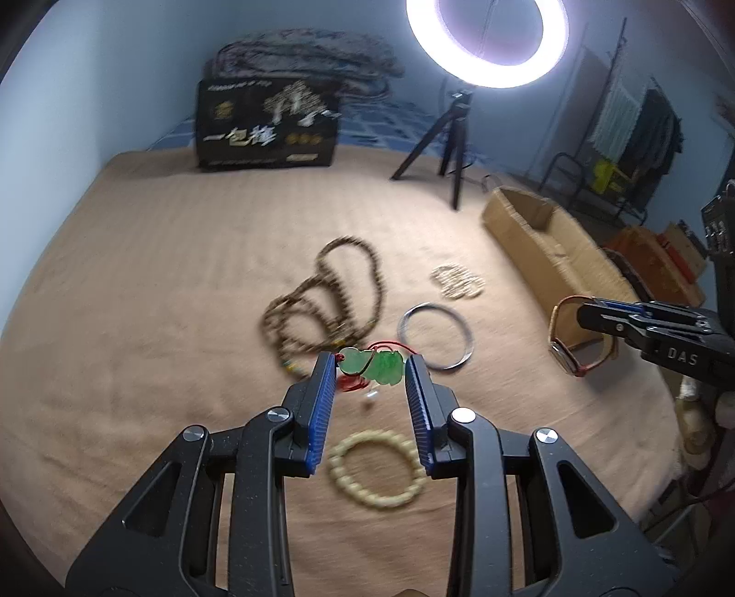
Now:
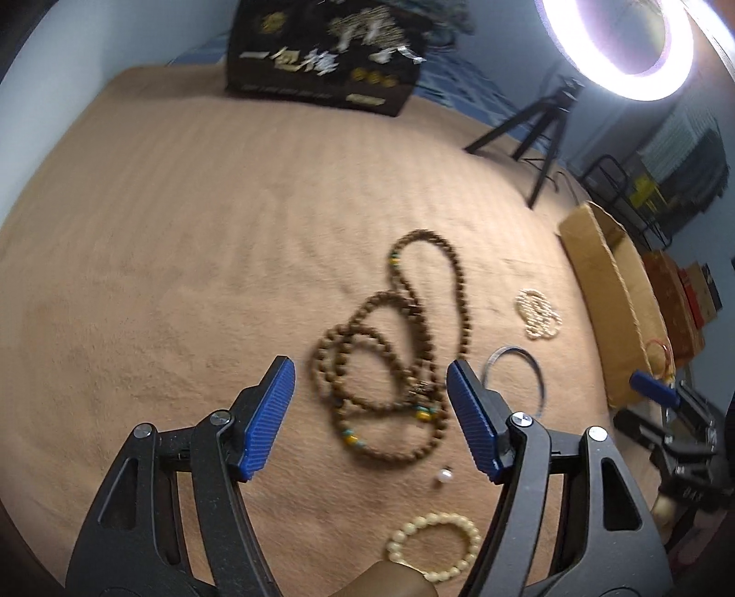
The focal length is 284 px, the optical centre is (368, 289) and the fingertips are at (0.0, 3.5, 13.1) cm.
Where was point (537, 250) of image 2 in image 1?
[457, 237]
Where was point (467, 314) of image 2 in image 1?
[383, 286]
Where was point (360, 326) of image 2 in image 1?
[296, 299]
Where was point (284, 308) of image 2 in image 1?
[246, 295]
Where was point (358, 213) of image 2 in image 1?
[296, 235]
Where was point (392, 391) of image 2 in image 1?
[321, 336]
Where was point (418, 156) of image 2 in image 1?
[345, 191]
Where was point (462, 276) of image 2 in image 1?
[379, 263]
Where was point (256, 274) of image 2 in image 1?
[227, 278]
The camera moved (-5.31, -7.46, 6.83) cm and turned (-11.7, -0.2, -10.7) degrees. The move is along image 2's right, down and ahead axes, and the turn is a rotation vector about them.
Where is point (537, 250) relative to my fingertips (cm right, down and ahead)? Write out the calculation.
In image 1: (457, 237)
Lens distortion: too large to triangulate
Depth by eye ≈ 28.3 cm
Right of the camera ≈ 19.5 cm
Down from the camera ≈ -4.6 cm
From the fingertips = (right, down, depth) - fingertips = (19.5, -4.6, 28.3) - (0.0, 3.5, 13.1) = (19.5, -8.1, 15.2) cm
Between the fingers? no
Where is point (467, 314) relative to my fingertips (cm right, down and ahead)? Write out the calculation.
In image 1: (383, 286)
Lens distortion: small
Corrected for the turn = (383, 286) rotated by (11.7, 0.2, 10.7) degrees = (390, 230)
Parallax in y = 230 - 314 = -84 px
Pixels from centre = 230 - 289 = -59 px
Depth = (focal length · move down - pixels from centre · move ahead) / parallax = (284 · (-7.46) - (-59) · 6.83) / (-84) = (-2118.64 - (-402.97)) / (-84) = -1715.67 / (-84) = 20.4 cm
Right of the camera ≈ 7.5 cm
Down from the camera ≈ 1.8 cm
From the fingertips = (right, down, depth) - fingertips = (7.5, 1.8, 20.4) - (0.0, 3.5, 13.1) = (7.5, -1.7, 7.3) cm
Between the fingers? no
